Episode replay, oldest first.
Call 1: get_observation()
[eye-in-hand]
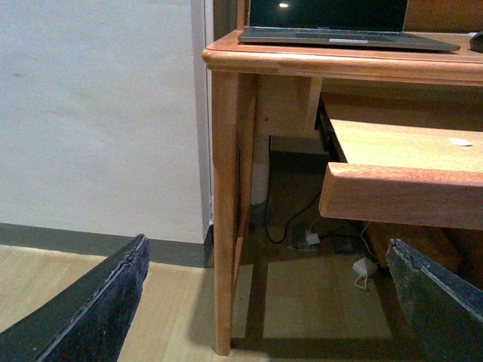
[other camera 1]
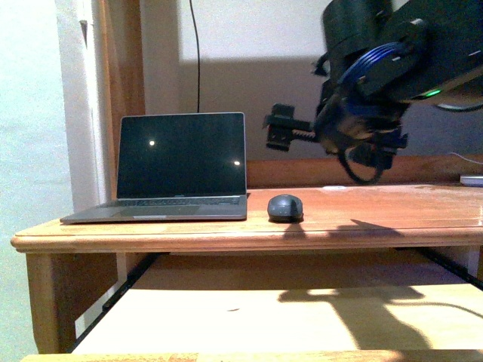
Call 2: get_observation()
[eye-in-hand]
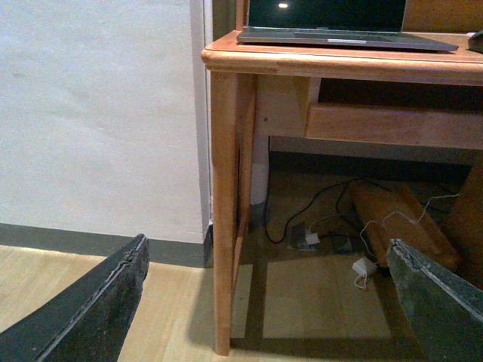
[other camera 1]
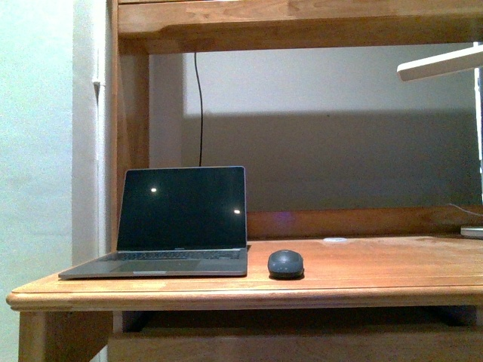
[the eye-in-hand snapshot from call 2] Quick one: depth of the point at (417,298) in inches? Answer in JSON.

{"result_in": 3.4}

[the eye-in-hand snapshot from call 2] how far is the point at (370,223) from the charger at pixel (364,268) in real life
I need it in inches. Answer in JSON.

{"result_in": 7.8}

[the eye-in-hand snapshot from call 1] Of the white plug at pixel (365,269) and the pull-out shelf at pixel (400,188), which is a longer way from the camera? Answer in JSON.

{"result": "white plug"}

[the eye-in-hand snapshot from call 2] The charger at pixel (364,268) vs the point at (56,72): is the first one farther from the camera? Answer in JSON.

{"result": true}

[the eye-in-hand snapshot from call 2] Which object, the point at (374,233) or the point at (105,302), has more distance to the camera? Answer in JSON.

{"result": "point at (374,233)"}

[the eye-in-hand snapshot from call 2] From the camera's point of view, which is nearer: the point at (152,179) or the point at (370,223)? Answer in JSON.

{"result": "point at (152,179)"}

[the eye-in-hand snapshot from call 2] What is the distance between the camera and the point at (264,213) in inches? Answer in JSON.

{"result_in": 44.9}

